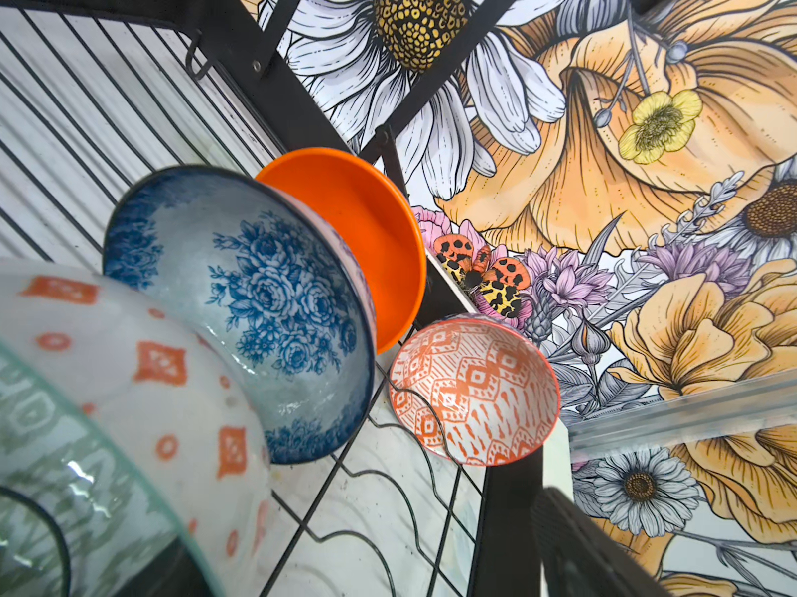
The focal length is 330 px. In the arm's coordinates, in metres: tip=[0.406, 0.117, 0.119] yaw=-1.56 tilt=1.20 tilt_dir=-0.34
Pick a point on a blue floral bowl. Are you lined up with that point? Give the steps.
Blue floral bowl: at (212, 243)
Spot straight below the gripper: (240, 532)
Offset right in the image ≈ -0.060 m
Offset up in the image ≈ 0.079 m
Image right, in the arm's axes = (cos(yaw), sin(yaw)) = (cos(-1.56), sin(-1.56)) = (0.011, -1.000)
Image up, in the arm's axes = (-sin(yaw), cos(yaw)) = (1.000, 0.011)
Move = offset right × image right + offset up × image up = -0.060 × (0.011, -1.000) + 0.079 × (1.000, 0.011) = (0.078, 0.061) m
Target = tip + move = (0.406, 0.117) + (0.078, 0.061) = (0.484, 0.178) m
Distance to move = √(0.078² + 0.061²) = 0.099 m
Lined up (within 0.02 m)? 0.099 ≥ 0.02, so no
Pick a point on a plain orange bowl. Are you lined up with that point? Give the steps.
Plain orange bowl: at (329, 179)
Spot straight below the gripper: (240, 532)
Offset right in the image ≈ -0.022 m (as if seen from straight overhead; perspective puts the point's pixel right of the landing spot)
Offset up in the image ≈ 0.145 m
Image right, in the arm's axes = (cos(yaw), sin(yaw)) = (cos(-1.56), sin(-1.56)) = (0.011, -1.000)
Image up, in the arm's axes = (-sin(yaw), cos(yaw)) = (1.000, 0.011)
Move = offset right × image right + offset up × image up = -0.022 × (0.011, -1.000) + 0.145 × (1.000, 0.011) = (0.145, 0.024) m
Target = tip + move = (0.406, 0.117) + (0.145, 0.024) = (0.551, 0.141) m
Distance to move = √(0.145² + 0.024²) = 0.147 m
Lined up (within 0.02 m)? 0.147 ≥ 0.02, so no
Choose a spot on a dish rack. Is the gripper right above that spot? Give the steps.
Dish rack: at (76, 94)
Spot straight below the gripper: (240, 532)
Offset right in the image ≈ -0.143 m
Offset up in the image ≈ 0.196 m
Image right, in the arm's axes = (cos(yaw), sin(yaw)) = (cos(-1.56), sin(-1.56)) = (0.011, -1.000)
Image up, in the arm's axes = (-sin(yaw), cos(yaw)) = (1.000, 0.011)
Move = offset right × image right + offset up × image up = -0.143 × (0.011, -1.000) + 0.196 × (1.000, 0.011) = (0.194, 0.145) m
Target = tip + move = (0.406, 0.117) + (0.194, 0.145) = (0.600, 0.262) m
Distance to move = √(0.194² + 0.145²) = 0.242 m
Lined up (within 0.02 m)? 0.242 ≥ 0.02, so no
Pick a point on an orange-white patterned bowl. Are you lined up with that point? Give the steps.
Orange-white patterned bowl: at (468, 363)
Spot straight below the gripper: (240, 532)
Offset right in the image ≈ 0.145 m
Offset up in the image ≈ 0.115 m
Image right, in the arm's axes = (cos(yaw), sin(yaw)) = (cos(-1.56), sin(-1.56)) = (0.011, -1.000)
Image up, in the arm's axes = (-sin(yaw), cos(yaw)) = (1.000, 0.011)
Move = offset right × image right + offset up × image up = 0.145 × (0.011, -1.000) + 0.115 × (1.000, 0.011) = (0.117, -0.144) m
Target = tip + move = (0.406, 0.117) + (0.117, -0.144) = (0.523, -0.027) m
Distance to move = √(0.117² + (-0.144)²) = 0.186 m
Lined up (within 0.02 m)? 0.186 ≥ 0.02, so no
